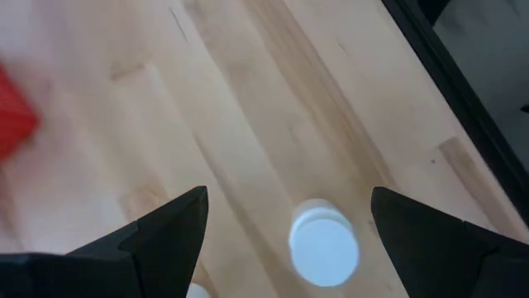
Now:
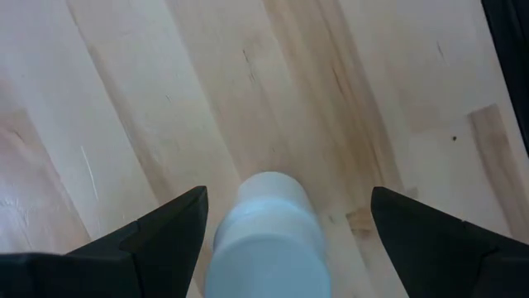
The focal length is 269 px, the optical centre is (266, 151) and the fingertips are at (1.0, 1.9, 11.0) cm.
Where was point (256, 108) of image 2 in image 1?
[299, 158]
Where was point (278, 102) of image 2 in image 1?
[312, 152]
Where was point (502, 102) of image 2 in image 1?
[460, 134]
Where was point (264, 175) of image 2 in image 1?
[309, 200]
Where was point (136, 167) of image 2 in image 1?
[226, 205]
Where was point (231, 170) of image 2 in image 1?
[286, 200]
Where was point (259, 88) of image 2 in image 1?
[299, 146]
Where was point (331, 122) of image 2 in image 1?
[347, 161]
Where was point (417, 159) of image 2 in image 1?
[410, 179]
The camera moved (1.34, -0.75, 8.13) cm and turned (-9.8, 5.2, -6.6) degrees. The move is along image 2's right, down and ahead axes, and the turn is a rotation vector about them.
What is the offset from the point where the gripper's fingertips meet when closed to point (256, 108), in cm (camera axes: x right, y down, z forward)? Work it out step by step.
In image 1: (299, 158)
Lens distortion: small
Corrected for the turn = (299, 158) rotated by (9.8, -5.2, 6.6) degrees = (276, 114)
Parallax in x = 276 - 256 = 20 px
Pixels from centre = 276 - 266 = 10 px
Depth = (focal length · move right - pixels from centre · move ahead) / parallax = (269 · 1.34 - 10 · 8.13) / 20 = (360.46 - 81.3) / 20 = 279.16 / 20 = 14.0 cm
Right of the camera = (x - centre x) · depth / focal length = (256 - 266) · 14.0 / 269 = -0.5 cm
Down from the camera = (y - centre y) · depth / focal length = (108 - 151) · 14.0 / 269 = -2.2 cm
From the fingertips = (right, down, depth) - fingertips = (-0.5, -2.2, 14.0) - (1.0, 1.9, 11.0) = (-1.5, -4.1, 3.0) cm
Would closing now pinch that exact spot? no
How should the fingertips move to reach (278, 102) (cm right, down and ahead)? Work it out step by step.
In image 1: (312, 152)
Lens distortion: small
Corrected for the turn = (312, 152) rotated by (9.8, -5.2, 6.6) degrees = (290, 110)
Parallax in x = 290 - 278 = 12 px
Pixels from centre = 290 - 266 = 24 px
Depth = (focal length · move right - pixels from centre · move ahead) / parallax = (269 · 1.34 - 24 · 8.13) / 12 = (360.46 - 195.12) / 12 = 165.34 / 12 = 13.8 cm
Right of the camera = (x - centre x) · depth / focal length = (278 - 266) · 13.8 / 269 = 0.6 cm
Down from the camera = (y - centre y) · depth / focal length = (102 - 151) · 13.8 / 269 = -2.5 cm
From the fingertips = (right, down, depth) - fingertips = (0.6, -2.5, 13.8) - (1.0, 1.9, 11.0) = (-0.4, -4.4, 2.8) cm
Would closing now pinch that exact spot? no
